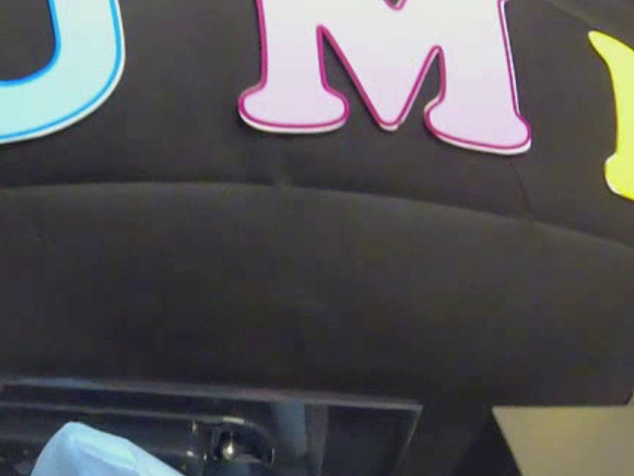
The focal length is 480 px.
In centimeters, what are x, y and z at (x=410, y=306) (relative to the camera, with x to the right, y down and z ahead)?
(12.0, 9.1, 60.7)

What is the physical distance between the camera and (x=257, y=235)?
0.545 metres

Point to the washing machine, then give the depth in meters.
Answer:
(340, 436), 0.250 meters

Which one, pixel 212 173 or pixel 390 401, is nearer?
pixel 390 401

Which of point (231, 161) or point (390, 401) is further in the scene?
point (231, 161)

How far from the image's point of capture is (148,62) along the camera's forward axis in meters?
0.472

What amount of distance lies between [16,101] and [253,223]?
1.004 feet

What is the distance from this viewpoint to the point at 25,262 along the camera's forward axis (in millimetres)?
494

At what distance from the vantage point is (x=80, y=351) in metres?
0.536

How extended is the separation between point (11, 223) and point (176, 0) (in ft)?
1.162

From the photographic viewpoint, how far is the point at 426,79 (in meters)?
0.536

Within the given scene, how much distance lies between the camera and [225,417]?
0.757ft

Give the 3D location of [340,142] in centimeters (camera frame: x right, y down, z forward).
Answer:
(3.3, -12.1, 53.8)

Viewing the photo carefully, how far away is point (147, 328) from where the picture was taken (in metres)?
0.545

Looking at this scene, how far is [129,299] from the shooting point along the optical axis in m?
0.532

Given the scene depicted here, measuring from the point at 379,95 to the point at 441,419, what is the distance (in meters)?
0.502

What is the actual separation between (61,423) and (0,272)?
37.3 centimetres

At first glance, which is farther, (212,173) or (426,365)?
(426,365)
